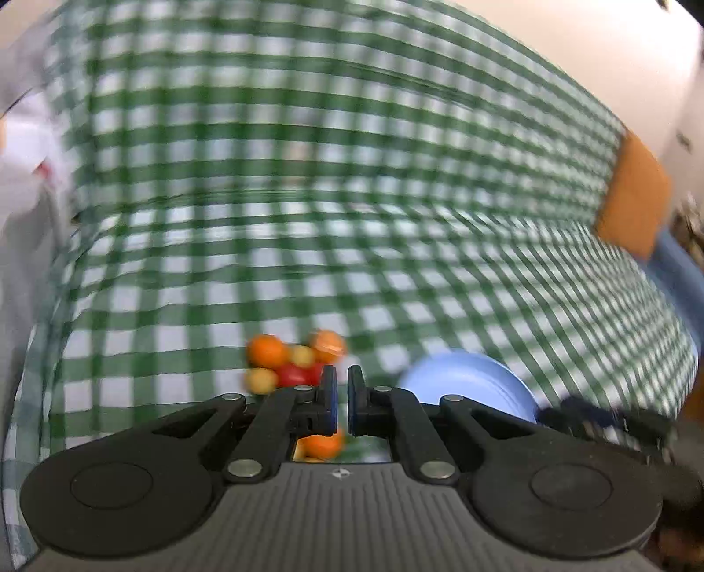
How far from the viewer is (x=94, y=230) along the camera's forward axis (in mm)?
365

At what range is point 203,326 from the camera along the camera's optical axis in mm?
342

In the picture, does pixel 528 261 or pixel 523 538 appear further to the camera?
pixel 528 261

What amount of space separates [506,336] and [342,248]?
0.293 metres

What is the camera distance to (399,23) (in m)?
0.401

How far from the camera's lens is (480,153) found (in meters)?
0.610

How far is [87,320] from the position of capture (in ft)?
0.935

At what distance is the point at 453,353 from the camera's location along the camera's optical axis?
1.254 feet

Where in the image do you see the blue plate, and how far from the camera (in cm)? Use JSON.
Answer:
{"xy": [471, 387], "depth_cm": 37.7}

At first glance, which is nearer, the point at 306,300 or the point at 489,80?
the point at 306,300

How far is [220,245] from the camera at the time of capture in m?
0.431

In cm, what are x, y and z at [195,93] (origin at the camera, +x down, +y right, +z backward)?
(-28.3, -21.0, -36.8)

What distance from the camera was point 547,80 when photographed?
21.52 inches

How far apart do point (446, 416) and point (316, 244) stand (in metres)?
0.418

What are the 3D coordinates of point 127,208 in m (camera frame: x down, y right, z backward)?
(-0.133, -0.342, -0.425)

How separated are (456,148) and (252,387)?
22.61 inches

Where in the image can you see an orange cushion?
[634, 198]

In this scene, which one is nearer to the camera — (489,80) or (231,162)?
(231,162)

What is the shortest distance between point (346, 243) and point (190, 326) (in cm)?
26.8
